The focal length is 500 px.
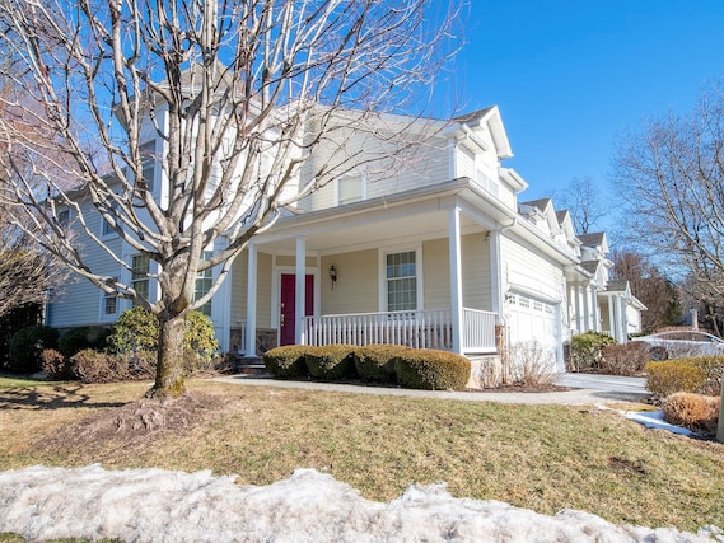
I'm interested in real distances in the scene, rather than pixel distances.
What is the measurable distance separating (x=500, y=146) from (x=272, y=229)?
8.25m

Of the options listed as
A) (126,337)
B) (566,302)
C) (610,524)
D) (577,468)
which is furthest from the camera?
(566,302)

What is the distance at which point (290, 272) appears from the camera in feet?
47.2

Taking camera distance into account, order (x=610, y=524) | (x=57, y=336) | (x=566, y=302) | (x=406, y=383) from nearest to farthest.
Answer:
(x=610, y=524) → (x=406, y=383) → (x=57, y=336) → (x=566, y=302)

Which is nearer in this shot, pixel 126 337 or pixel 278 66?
pixel 278 66

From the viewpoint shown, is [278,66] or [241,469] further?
[278,66]

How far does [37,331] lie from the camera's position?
48.4 ft

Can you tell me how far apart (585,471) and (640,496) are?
0.49 m

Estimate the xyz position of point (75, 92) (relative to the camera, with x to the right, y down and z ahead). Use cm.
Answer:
(-364, -228, 639)

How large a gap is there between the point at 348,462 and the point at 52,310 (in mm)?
17176

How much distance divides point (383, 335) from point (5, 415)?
6.58 metres

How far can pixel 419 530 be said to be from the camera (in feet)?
10.8

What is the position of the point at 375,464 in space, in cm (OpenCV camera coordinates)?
(12, 169, 439)

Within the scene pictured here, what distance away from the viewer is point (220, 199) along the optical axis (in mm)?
6147

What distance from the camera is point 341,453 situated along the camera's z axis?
185 inches

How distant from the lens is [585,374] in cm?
1495

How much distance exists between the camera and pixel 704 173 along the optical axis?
36.1 ft

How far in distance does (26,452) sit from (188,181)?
3.58m

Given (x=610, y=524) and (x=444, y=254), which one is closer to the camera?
(x=610, y=524)

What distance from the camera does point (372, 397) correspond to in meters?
7.16

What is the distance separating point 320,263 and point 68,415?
27.5ft

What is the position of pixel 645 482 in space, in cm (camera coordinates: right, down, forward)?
(227, 169, 401)

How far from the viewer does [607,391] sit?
9.21 metres
